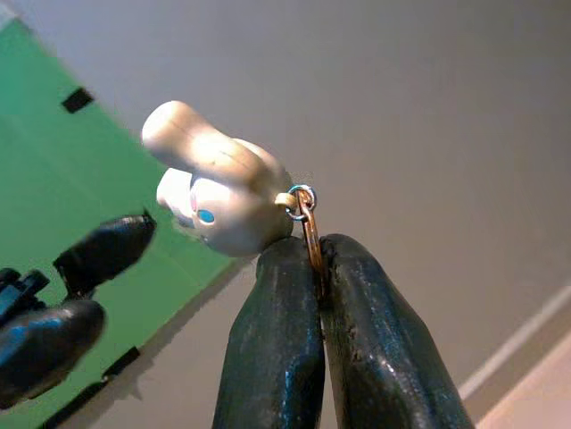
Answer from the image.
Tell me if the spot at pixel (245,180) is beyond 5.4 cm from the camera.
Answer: Yes.
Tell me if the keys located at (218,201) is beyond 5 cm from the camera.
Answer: Yes.
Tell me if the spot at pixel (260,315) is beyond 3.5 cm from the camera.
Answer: Yes.
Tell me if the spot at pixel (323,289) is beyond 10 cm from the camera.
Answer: No.
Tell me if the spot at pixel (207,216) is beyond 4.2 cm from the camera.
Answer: Yes.
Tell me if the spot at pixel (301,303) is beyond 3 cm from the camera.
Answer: Yes.
